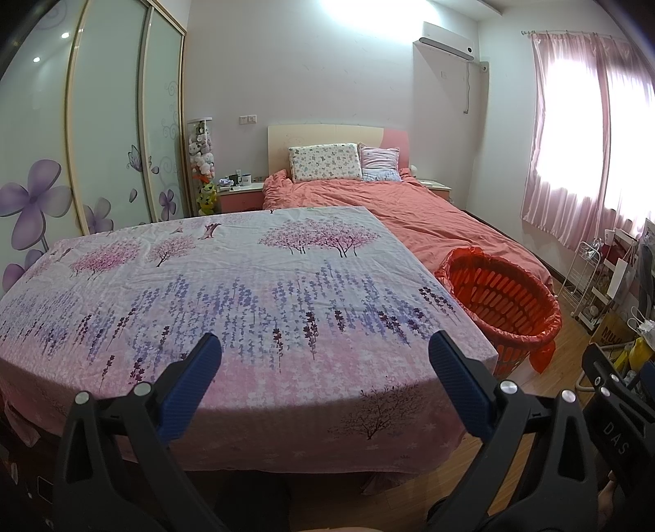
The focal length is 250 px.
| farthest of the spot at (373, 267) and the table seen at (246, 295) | the spot at (373, 267) |
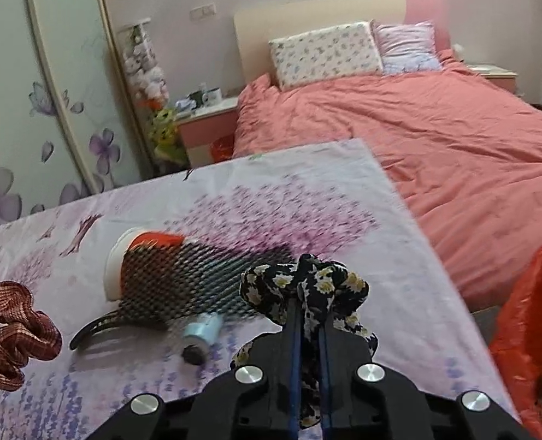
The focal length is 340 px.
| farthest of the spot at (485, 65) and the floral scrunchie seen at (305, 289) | the spot at (485, 65) |
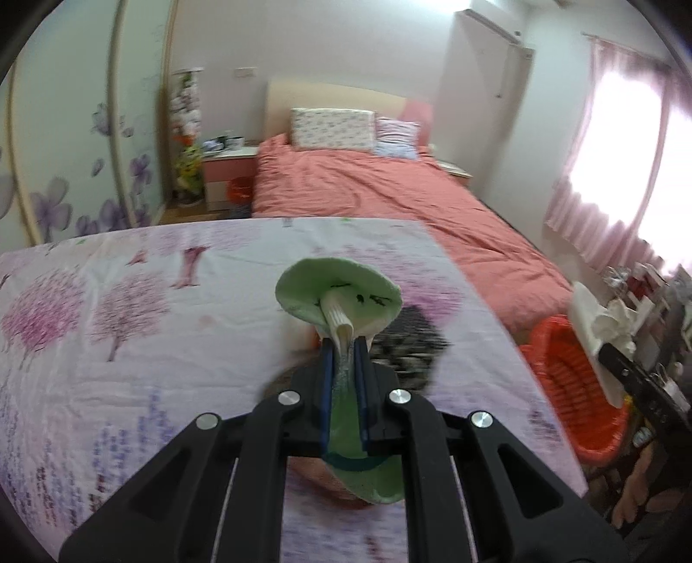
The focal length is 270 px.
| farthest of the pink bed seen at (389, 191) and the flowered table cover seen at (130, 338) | the pink bed |
